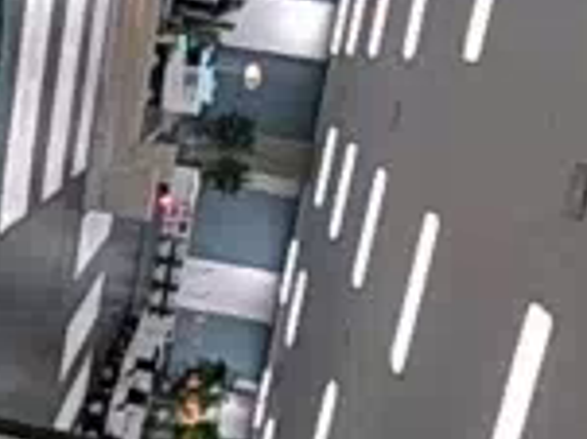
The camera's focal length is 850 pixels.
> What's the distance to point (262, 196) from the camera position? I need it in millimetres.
13997 mm
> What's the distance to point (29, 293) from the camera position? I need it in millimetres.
5060 mm
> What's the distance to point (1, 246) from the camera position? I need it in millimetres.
4170 mm
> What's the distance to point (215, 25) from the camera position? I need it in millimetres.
10421 mm
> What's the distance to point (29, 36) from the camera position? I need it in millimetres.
3976 mm
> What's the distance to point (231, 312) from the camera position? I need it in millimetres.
14042 mm
